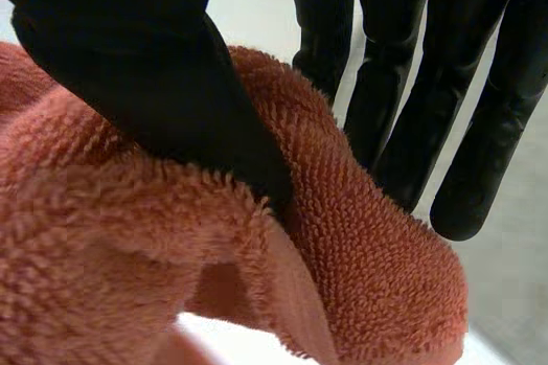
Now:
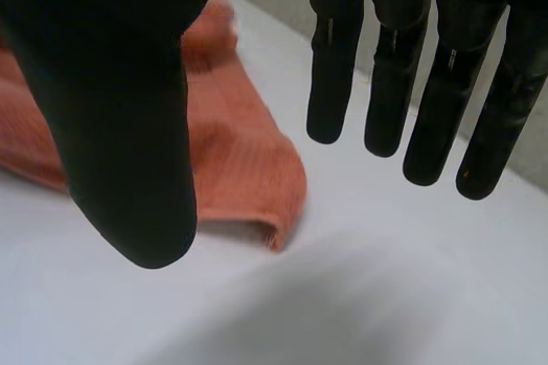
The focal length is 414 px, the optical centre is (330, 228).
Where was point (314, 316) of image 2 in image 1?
out of view
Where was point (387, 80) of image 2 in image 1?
moved
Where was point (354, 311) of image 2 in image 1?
out of view
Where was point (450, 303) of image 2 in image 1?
out of view
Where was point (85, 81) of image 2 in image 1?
on the gripper
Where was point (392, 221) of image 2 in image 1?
out of view
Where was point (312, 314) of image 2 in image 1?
out of view
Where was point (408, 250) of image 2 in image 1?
out of view
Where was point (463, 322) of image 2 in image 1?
out of view
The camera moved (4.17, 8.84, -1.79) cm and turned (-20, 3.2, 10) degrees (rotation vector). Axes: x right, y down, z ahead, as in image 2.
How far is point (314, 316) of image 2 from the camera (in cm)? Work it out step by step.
Match in image 1: out of view, so can't triangulate
Depth by eye ≈ 27.9 cm
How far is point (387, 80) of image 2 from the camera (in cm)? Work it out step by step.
Match in image 1: it moved, so can't triangulate
Depth by eye ≈ 14.6 cm
